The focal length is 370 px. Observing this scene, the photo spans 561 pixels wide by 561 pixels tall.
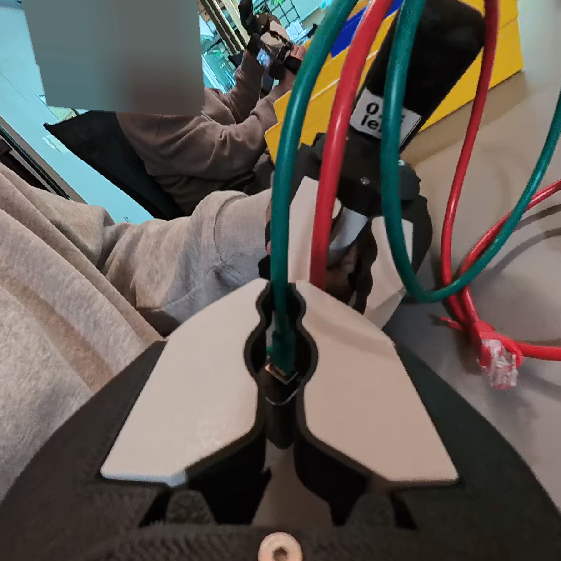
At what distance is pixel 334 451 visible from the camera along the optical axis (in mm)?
67

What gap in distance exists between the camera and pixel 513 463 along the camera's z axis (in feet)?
0.215

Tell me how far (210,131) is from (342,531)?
104.4 centimetres

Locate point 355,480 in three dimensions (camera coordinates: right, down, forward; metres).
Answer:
(0.014, 0.037, 0.065)

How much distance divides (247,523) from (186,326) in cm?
14.4

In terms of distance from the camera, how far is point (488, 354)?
16.0 centimetres

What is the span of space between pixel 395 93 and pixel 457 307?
133mm

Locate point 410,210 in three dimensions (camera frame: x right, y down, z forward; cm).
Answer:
(7.9, -4.1, 22.5)

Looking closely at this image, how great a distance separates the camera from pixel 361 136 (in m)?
0.251

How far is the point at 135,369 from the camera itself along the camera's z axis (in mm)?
86

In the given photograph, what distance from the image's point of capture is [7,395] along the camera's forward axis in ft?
0.691

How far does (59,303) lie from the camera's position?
0.284 m

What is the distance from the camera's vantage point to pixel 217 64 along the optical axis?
5.183m

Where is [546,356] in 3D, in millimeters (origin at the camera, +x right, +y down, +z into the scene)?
(112, 33, 152)

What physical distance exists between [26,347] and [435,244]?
0.290 meters

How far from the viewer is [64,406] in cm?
23.2

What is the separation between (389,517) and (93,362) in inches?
10.80
